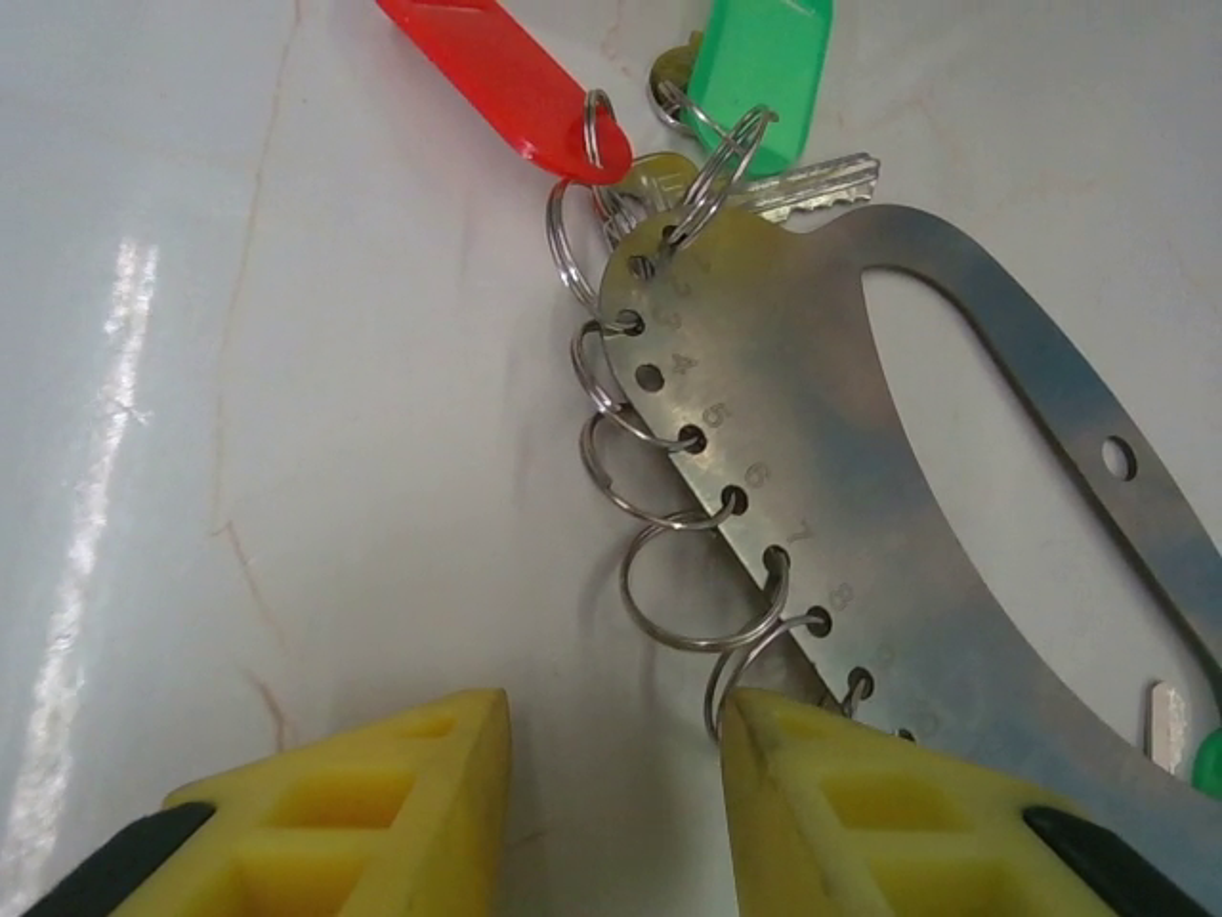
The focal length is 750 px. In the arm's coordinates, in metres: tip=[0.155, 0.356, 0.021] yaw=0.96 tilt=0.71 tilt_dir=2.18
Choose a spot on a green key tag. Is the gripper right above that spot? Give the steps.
Green key tag: at (760, 56)
Where the gripper would land: (599, 717)
Error right in the image ≈ 0.027 m
Error up in the image ≈ 0.107 m
Image right, in the arm's axes = (cos(yaw), sin(yaw)) = (cos(0.96), sin(0.96)) = (0.574, 0.819)
Image up, in the arm's axes = (-sin(yaw), cos(yaw)) = (-0.819, 0.574)
Move = error right × image right + error up × image up = 0.027 × (0.574, 0.819) + 0.107 × (-0.819, 0.574) = (-0.072, 0.084) m
Goal = tip + move = (0.155, 0.356) + (-0.072, 0.084) = (0.083, 0.440) m
Length of the move = √((-0.072)² + 0.084²) = 0.111 m
Lined up (within 0.02 m)? 0.111 ≥ 0.02, so no
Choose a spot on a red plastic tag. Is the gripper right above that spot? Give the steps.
Red plastic tag: at (524, 94)
Where the gripper would land: (599, 717)
Error right in the image ≈ -0.015 m
Error up in the image ≈ 0.084 m
Image right, in the arm's axes = (cos(yaw), sin(yaw)) = (cos(0.96), sin(0.96)) = (0.574, 0.819)
Image up, in the arm's axes = (-sin(yaw), cos(yaw)) = (-0.819, 0.574)
Move = error right × image right + error up × image up = -0.015 × (0.574, 0.819) + 0.084 × (-0.819, 0.574) = (-0.077, 0.036) m
Goal = tip + move = (0.155, 0.356) + (-0.077, 0.036) = (0.078, 0.392) m
Length of the move = √((-0.077)² + 0.036²) = 0.085 m
Lined up (within 0.02 m)? 0.085 ≥ 0.02, so no
